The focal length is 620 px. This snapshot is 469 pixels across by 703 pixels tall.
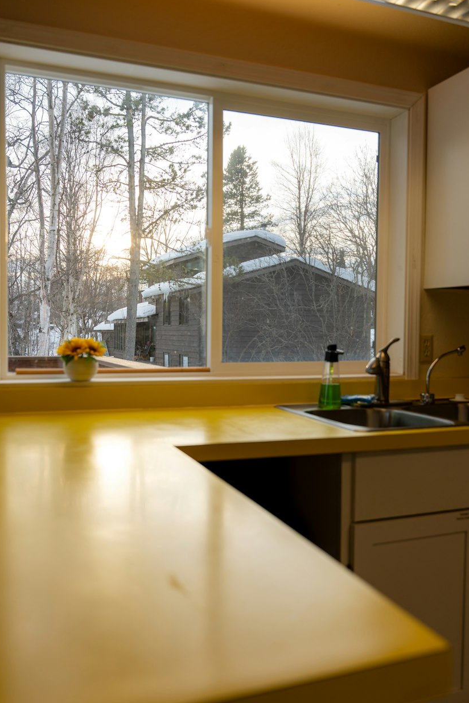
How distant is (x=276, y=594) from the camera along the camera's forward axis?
0.61 meters

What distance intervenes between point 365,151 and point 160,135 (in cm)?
91

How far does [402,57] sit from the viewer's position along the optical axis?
8.33ft

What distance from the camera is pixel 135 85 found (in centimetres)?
225

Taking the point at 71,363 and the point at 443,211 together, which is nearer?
the point at 71,363

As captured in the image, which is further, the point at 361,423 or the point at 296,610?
the point at 361,423

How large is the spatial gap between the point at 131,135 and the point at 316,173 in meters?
0.78

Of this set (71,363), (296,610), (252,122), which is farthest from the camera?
(252,122)

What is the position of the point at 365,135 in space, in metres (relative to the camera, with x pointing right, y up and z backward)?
(0.56, 0.92, -2.67)

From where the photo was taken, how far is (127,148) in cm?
226

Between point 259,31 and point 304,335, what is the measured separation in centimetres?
115

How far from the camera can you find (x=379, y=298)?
8.77ft

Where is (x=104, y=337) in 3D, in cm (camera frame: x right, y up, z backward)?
(-47, 5, -224)

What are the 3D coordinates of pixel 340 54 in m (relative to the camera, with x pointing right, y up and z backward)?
(0.41, 1.15, -2.43)

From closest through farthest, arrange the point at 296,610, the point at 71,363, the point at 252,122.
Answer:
the point at 296,610 < the point at 71,363 < the point at 252,122

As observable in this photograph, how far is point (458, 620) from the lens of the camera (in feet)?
5.92

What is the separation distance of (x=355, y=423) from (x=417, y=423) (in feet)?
0.76

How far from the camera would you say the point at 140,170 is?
228 centimetres

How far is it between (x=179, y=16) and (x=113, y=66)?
289 mm

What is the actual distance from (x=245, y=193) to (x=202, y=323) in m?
0.54

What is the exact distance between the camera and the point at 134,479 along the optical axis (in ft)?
3.65

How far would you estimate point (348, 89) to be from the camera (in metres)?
2.43
